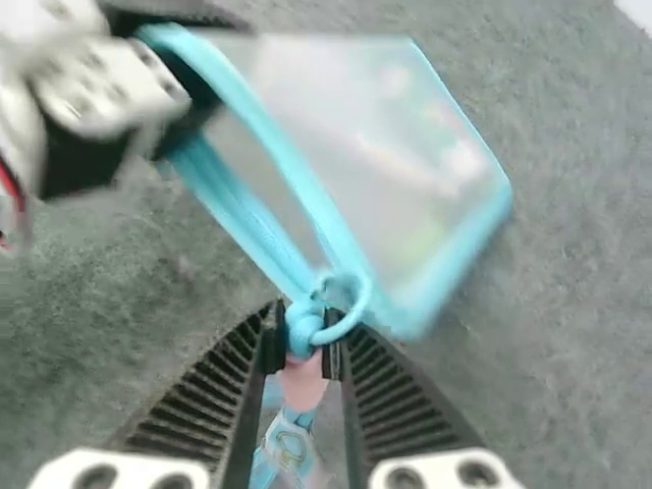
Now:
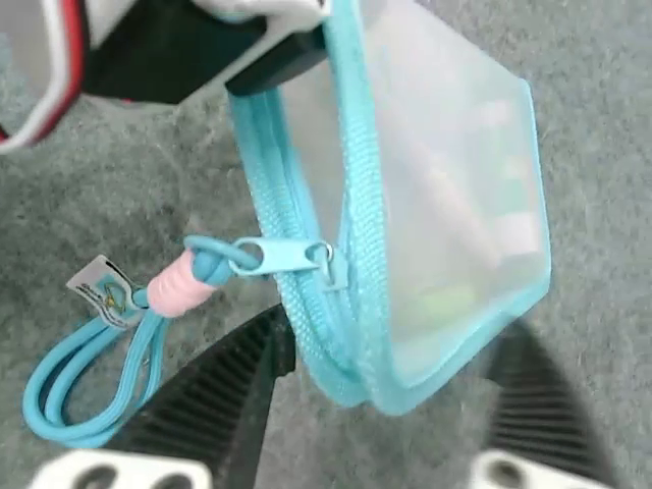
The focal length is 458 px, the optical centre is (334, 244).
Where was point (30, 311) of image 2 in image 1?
[87, 375]
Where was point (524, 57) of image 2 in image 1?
[407, 25]
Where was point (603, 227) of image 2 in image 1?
[539, 132]
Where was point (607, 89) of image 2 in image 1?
[494, 21]
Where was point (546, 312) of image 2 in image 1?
[517, 221]
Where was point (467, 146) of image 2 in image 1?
[382, 116]
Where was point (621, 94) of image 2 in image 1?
[510, 18]
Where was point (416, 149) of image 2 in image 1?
[338, 135]
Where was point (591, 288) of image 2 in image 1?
[549, 187]
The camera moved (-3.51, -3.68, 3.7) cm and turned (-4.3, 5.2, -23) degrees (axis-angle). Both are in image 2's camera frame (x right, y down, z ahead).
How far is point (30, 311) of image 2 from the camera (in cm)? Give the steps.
Match in image 1: (87, 375)
Lens distortion: small
With the camera's turn undone = (87, 375) rotated by (4.3, -5.2, 23) degrees = (7, 226)
Disparity in y = 226 - 311 = -85 px
Pixels from centre = 226 - 244 = -18 px
Depth = (focal length · move down - pixels from centre · move ahead) / disparity = (458 · (-3.68) - (-18) · 3.7) / (-85) = (-1685.44 - (-66.6)) / (-85) = -1618.84 / (-85) = 19.0 cm
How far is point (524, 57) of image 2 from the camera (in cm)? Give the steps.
Match in image 1: (407, 25)
Lens distortion: small
With the camera's turn undone = (407, 25) rotated by (4.3, -5.2, 23) degrees = (455, 26)
Disparity in x = 455 - 524 = -69 px
Pixels from centre = 455 - 334 = 121 px
Depth = (focal length · move right - pixels from centre · move ahead) / disparity = (458 · (-3.51) - 121 · 3.7) / (-69) = (-1607.58 - 447.7) / (-69) = -2055.28 / (-69) = 29.8 cm
